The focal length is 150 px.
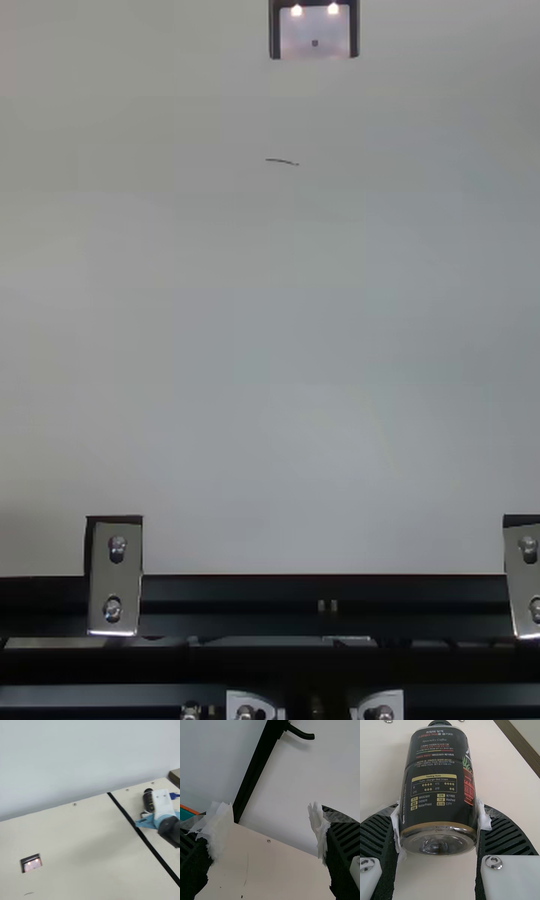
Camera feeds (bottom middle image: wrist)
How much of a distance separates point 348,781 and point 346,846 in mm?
448

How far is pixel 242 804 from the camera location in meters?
0.505

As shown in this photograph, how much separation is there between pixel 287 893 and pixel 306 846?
25.3 cm

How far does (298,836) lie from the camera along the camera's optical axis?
2.031 feet

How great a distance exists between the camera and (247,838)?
521mm

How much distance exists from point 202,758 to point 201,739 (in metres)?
0.059

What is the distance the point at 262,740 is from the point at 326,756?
0.193 m

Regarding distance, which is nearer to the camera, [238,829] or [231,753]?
[231,753]

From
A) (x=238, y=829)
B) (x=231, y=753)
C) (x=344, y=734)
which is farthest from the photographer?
(x=238, y=829)

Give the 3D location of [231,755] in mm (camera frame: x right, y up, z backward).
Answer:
(-117, 169, -457)

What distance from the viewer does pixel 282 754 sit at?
43.4 centimetres

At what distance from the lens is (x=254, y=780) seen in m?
0.448

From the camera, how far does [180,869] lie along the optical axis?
0.072m

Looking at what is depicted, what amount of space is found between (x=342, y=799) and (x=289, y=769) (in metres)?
0.215

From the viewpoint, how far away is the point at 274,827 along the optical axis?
0.605 m

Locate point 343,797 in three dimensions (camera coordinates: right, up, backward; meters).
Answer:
(0.258, 0.043, -0.490)

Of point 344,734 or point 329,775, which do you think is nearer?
point 344,734

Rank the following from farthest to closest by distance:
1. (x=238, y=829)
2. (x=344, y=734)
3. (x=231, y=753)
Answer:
(x=238, y=829)
(x=231, y=753)
(x=344, y=734)

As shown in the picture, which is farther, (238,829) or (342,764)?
(238,829)

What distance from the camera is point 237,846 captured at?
48.3 centimetres

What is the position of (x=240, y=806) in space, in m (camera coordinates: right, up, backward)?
(-0.099, 0.014, -0.508)

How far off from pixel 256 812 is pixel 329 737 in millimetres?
352

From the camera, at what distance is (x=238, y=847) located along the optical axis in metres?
0.481
